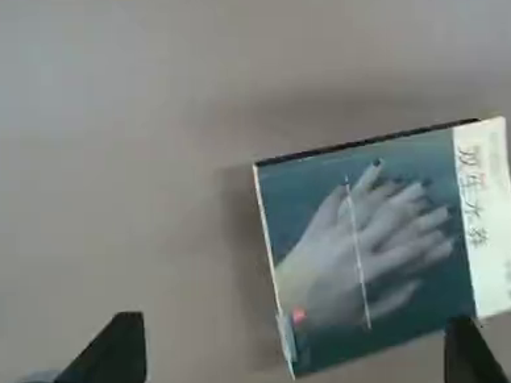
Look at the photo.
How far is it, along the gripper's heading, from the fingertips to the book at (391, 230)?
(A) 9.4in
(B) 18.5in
A
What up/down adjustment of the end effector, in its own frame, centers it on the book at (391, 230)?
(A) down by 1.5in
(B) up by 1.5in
A
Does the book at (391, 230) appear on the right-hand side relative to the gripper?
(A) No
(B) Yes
B
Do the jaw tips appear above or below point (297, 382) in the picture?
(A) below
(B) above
B
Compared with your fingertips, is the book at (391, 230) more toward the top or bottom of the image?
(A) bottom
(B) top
B
